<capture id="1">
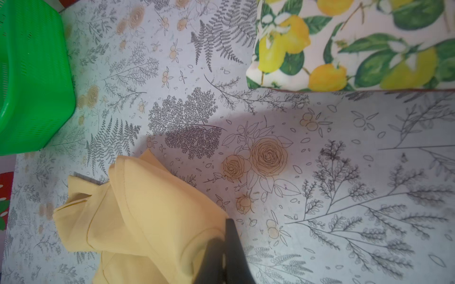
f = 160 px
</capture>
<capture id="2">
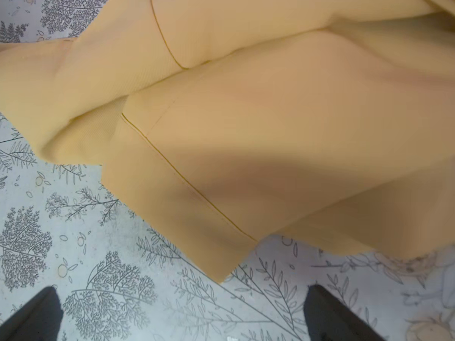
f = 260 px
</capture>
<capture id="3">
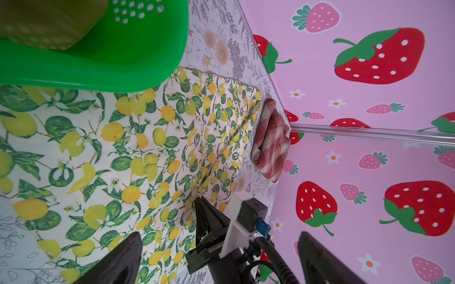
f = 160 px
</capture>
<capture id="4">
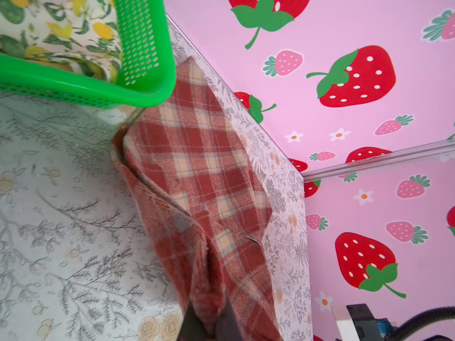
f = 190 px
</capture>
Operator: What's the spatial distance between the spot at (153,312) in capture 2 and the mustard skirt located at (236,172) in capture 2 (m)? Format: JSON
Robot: {"value_m": 0.11}
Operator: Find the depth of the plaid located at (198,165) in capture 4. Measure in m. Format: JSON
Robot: {"value_m": 0.37}
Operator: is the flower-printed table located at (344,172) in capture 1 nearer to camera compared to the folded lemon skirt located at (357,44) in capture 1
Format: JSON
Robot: {"value": false}
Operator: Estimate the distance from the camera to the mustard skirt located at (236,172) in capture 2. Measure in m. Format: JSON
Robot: {"value_m": 0.13}
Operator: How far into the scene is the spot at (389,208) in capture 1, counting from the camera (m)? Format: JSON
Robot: {"value_m": 0.13}
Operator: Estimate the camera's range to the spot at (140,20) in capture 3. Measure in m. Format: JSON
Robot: {"value_m": 0.15}
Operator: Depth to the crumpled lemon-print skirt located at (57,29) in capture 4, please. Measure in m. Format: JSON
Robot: {"value_m": 0.20}
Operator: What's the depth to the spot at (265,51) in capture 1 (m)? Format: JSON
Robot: {"value_m": 0.11}
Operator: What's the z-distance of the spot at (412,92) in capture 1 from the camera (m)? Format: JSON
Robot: {"value_m": 0.13}
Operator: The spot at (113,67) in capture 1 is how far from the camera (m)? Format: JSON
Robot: {"value_m": 0.31}
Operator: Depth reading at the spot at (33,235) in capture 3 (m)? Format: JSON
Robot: {"value_m": 0.16}
